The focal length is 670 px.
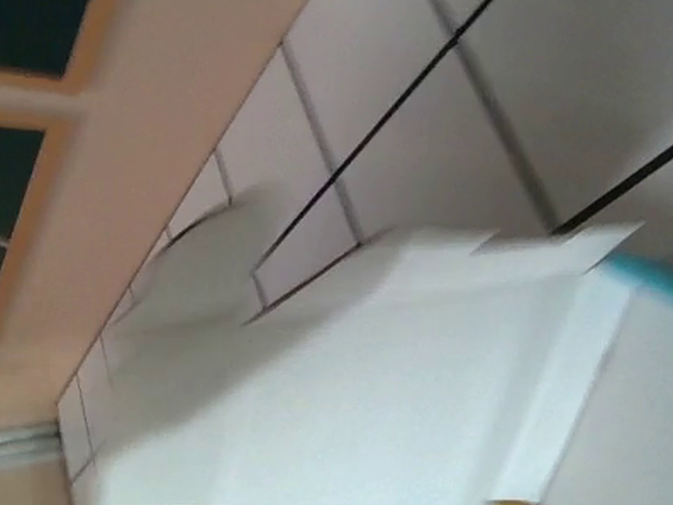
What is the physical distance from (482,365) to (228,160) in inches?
11.83

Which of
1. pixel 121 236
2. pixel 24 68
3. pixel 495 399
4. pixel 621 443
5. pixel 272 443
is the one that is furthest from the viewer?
pixel 121 236

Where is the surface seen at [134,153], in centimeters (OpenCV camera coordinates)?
(-13.4, -6.6, 44.9)

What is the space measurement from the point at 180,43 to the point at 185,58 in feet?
0.040

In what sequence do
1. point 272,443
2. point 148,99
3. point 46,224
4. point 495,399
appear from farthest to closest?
point 46,224 → point 148,99 → point 495,399 → point 272,443

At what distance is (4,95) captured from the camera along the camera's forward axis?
0.371 meters

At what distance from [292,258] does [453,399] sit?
214mm

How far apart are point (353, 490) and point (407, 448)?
2.0 cm

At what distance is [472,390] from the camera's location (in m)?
0.198

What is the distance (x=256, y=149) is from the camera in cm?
42.5

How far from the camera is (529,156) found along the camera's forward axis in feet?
0.863

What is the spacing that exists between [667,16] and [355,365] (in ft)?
0.515

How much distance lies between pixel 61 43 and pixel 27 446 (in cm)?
66.4

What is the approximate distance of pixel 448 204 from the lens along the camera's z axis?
29.7cm

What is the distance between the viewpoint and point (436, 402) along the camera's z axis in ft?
0.624

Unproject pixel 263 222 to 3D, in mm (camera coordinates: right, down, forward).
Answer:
(-45, -18, 418)

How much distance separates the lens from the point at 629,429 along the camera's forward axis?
22.9 centimetres

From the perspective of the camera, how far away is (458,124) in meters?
0.293

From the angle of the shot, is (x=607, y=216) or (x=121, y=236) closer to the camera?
(x=607, y=216)

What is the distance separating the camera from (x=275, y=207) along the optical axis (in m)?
0.408

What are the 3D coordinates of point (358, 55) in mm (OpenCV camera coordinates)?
(11, -100, 346)

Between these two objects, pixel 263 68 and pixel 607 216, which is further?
pixel 263 68

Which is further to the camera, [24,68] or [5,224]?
[5,224]
